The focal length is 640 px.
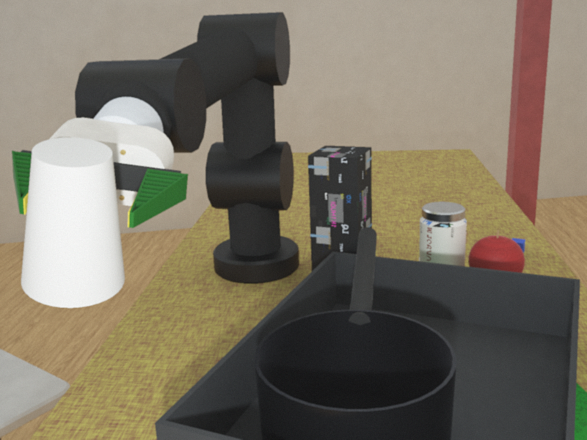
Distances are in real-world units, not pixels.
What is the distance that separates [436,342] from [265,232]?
0.425 meters

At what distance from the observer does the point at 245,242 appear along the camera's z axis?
37.70 inches

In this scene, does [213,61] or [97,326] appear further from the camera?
[97,326]

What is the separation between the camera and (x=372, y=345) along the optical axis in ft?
2.072

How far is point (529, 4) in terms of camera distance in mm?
1874

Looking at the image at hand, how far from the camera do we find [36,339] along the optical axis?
2702 millimetres

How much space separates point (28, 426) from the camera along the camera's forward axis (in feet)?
6.936

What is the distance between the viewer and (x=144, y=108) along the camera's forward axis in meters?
0.620

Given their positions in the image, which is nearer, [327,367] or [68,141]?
[68,141]

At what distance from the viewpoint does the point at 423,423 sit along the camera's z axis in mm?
487

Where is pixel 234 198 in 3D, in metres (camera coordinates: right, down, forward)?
(-0.086, -0.031, 0.931)

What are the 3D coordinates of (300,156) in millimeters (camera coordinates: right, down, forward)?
(19, -177, 1794)

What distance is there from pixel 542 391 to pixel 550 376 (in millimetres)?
33

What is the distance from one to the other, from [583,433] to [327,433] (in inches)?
10.44

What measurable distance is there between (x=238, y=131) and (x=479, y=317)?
411mm

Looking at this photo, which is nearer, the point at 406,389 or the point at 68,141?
the point at 68,141

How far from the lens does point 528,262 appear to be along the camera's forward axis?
0.984 m
